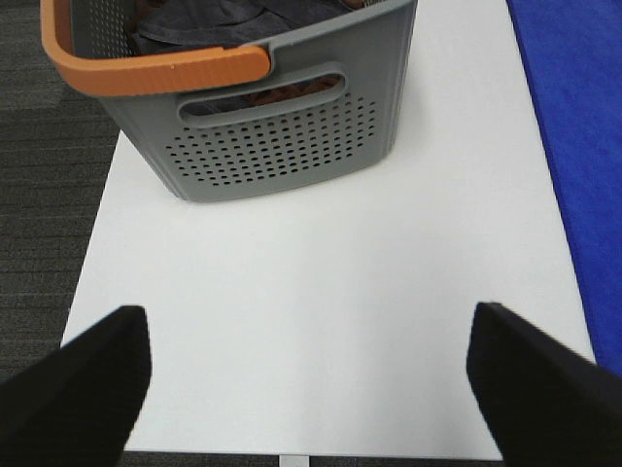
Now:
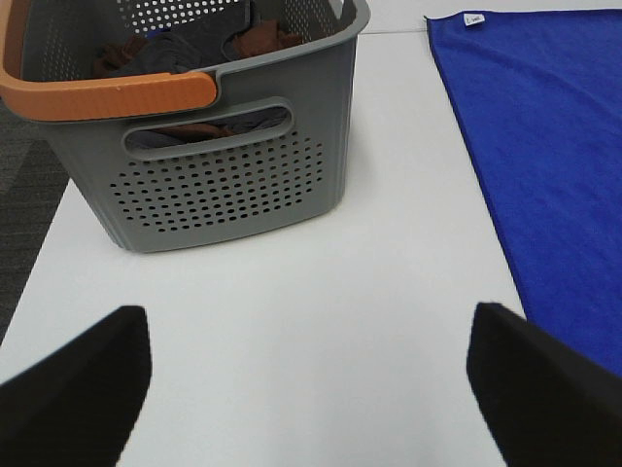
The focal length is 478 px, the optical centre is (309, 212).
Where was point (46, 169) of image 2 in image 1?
hidden
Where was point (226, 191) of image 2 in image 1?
[278, 149]
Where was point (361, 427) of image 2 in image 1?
[405, 378]
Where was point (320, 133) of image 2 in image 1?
[374, 92]
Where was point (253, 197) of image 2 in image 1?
[303, 154]
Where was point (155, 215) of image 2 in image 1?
[210, 172]
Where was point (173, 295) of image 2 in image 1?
[229, 245]
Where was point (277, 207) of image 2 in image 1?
[327, 162]
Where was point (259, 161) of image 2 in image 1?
[310, 122]
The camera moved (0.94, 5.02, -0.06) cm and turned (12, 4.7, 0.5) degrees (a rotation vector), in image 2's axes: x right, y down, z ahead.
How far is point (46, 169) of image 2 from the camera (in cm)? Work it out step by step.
Match in image 1: hidden, so can't triangulate
Depth by eye ~ 149.1 cm
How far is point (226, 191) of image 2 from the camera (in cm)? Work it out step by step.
Match in image 1: (278, 149)
Lens distortion: small
With the camera's turn undone = (278, 149) rotated by (-12, -4.7, -0.5) degrees = (238, 250)
Disparity in y = 250 - 191 = 59 px
Pixels from centre = 250 - 212 = 38 px
Depth = (focal length * move down - pixels from centre * move ahead) / disparity = (478 * 5.02 - 38 * (-0.06)) / 59 = (2399.56 - (-2.28)) / 59 = 2401.84 / 59 = 40.7 cm
